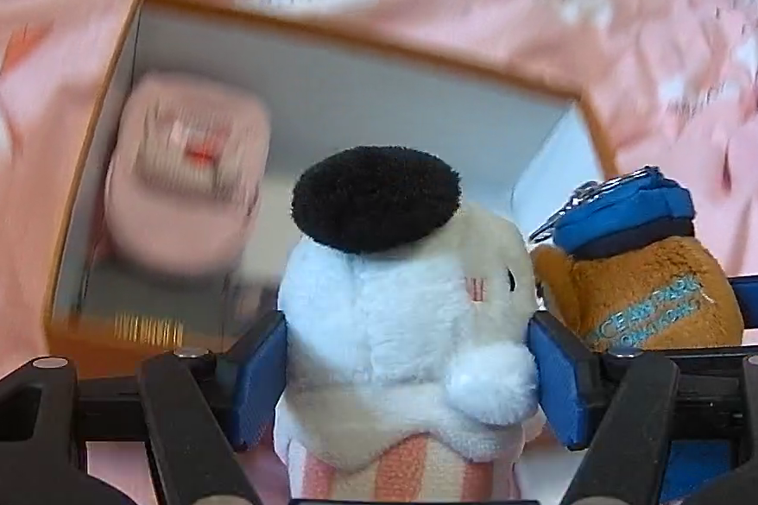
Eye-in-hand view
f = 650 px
1. If this photo were rotated 180 degrees, would the orange-rimmed cardboard box @ 523,142 end up left of centre?
yes
2. Sweeping sideways from the photo's centre, which direction gets you to the orange-rimmed cardboard box @ 523,142 before you hit the edge, left or right?
right
